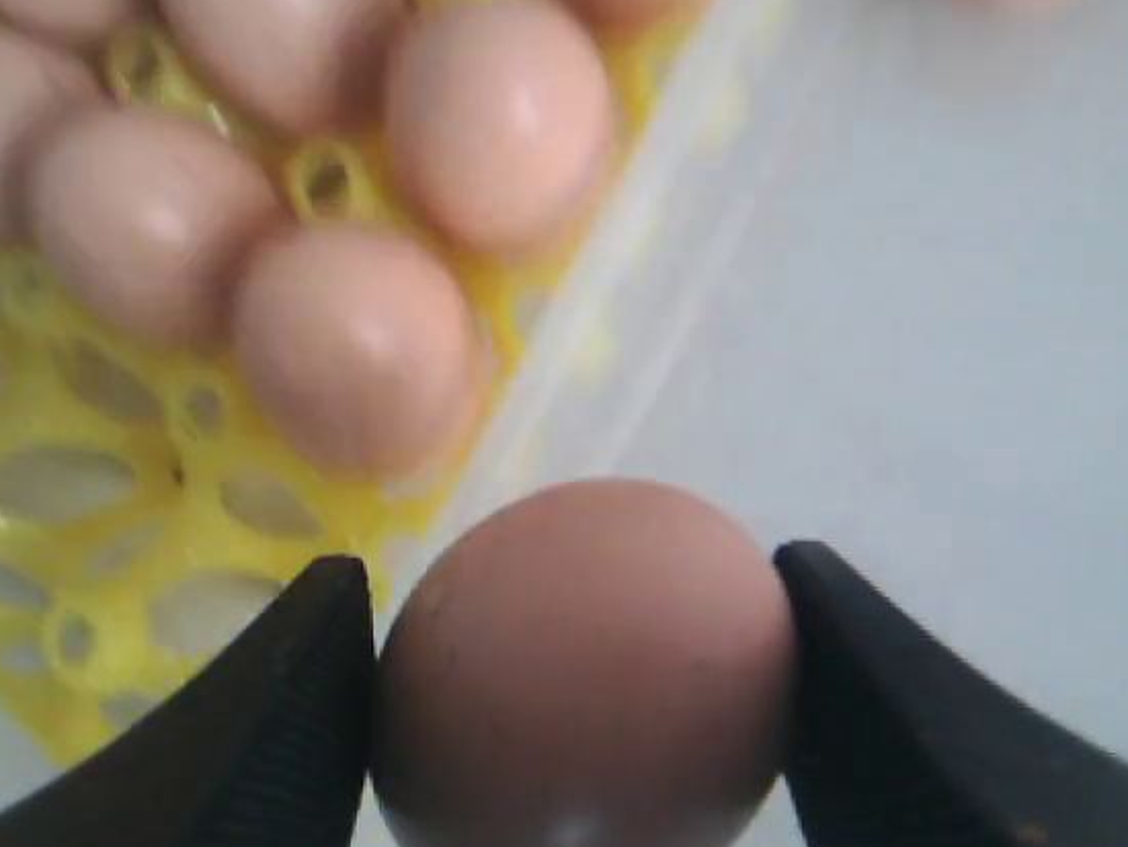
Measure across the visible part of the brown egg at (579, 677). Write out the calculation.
Real size ≈ 4.1 cm
Edges: (382, 677), (792, 677)
Apparent size = 792 − 382 = 410 px
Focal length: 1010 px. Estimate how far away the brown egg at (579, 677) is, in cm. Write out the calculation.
Depth = focal length × real size / apparent size = 1010 × 4.1 / 410 = 10.1 cm
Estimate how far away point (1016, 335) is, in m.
0.205
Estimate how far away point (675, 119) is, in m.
0.217
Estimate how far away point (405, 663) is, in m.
0.102
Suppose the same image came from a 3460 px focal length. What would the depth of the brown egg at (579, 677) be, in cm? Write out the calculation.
Depth = focal length × real size / apparent size = 3460 × 4.1 / 410 = 34.6 cm
